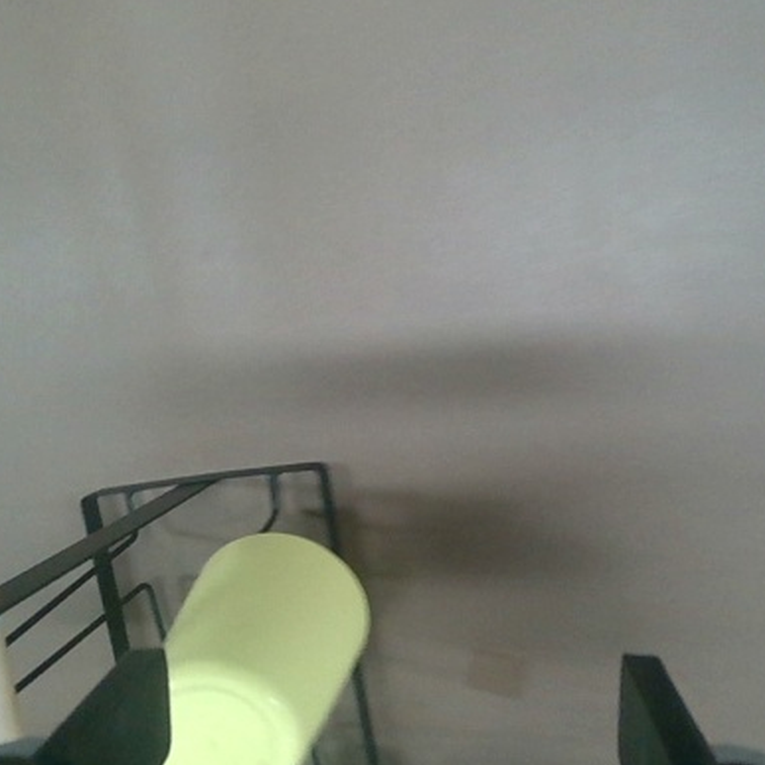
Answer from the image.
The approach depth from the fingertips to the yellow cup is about 9 cm.
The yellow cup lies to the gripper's left.
